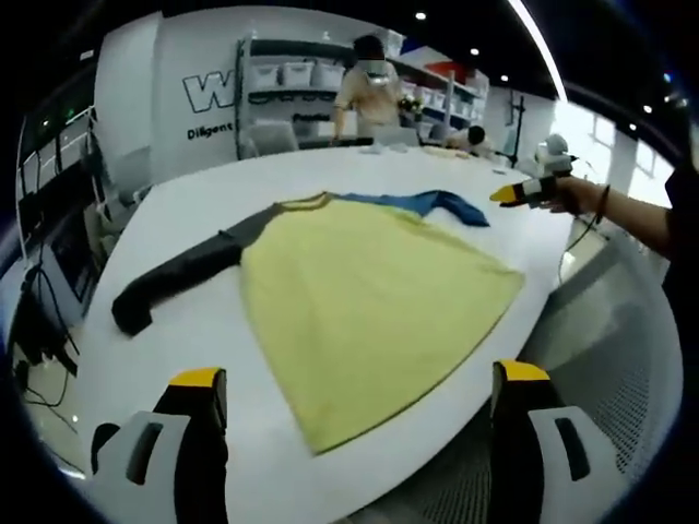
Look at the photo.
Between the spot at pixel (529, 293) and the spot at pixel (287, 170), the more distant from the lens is the spot at pixel (287, 170).
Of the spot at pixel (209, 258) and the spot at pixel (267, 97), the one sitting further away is the spot at pixel (267, 97).
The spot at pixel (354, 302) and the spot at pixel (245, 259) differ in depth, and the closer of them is the spot at pixel (354, 302).
